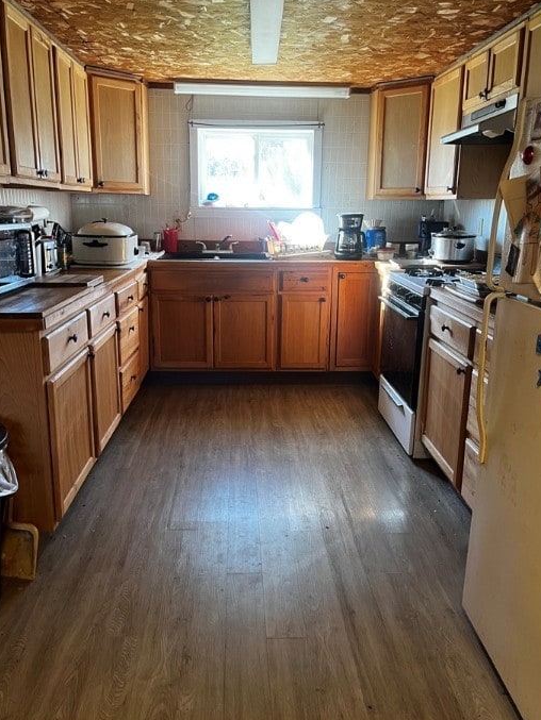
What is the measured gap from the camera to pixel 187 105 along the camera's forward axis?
14.1 feet

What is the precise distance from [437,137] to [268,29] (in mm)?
1501

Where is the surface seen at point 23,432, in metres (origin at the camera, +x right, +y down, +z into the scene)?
(-0.88, 0.26, 2.02)

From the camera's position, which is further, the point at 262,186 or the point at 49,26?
the point at 262,186

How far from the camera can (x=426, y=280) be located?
2998 millimetres

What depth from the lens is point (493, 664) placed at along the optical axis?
62.8 inches

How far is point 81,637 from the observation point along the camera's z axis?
1712mm

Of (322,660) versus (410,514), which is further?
(410,514)

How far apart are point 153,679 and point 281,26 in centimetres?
289

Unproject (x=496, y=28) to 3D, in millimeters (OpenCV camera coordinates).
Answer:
(1149, -1687, 2857)

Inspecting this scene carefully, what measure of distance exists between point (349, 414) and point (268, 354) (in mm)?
802

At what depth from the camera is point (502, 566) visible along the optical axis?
60.3 inches

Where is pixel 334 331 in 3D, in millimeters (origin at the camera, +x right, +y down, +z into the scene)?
(469, -210, 4115)

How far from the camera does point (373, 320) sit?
4105mm

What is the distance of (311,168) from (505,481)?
3513 mm

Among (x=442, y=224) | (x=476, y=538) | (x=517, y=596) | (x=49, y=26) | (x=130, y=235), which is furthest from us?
(x=442, y=224)

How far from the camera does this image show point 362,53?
11.0 feet

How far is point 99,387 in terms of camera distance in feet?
8.87

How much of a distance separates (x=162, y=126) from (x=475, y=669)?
4059 mm

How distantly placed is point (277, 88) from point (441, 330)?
2.52 metres

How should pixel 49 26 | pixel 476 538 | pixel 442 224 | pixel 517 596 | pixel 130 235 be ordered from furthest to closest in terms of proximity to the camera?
pixel 442 224, pixel 130 235, pixel 49 26, pixel 476 538, pixel 517 596

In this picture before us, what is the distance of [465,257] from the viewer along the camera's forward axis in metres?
3.70

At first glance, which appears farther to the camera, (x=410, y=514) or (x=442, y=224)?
(x=442, y=224)
